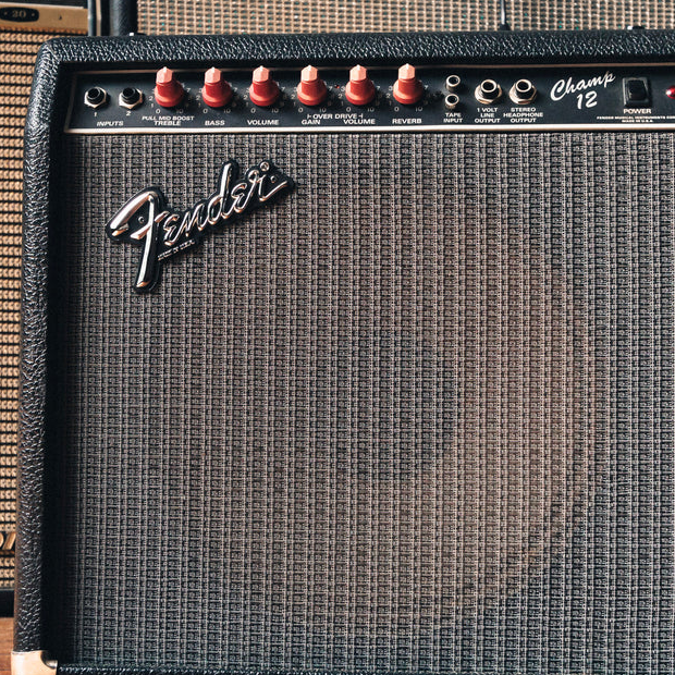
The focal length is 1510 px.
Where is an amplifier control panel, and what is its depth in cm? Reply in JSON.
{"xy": [387, 97], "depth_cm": 94.3}
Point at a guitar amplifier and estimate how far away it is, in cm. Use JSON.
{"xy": [385, 371], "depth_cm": 92.9}
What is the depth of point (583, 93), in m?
0.936
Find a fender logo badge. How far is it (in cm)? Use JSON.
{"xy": [194, 222], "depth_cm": 93.6}
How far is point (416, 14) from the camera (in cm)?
116.2
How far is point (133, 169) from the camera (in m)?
0.943
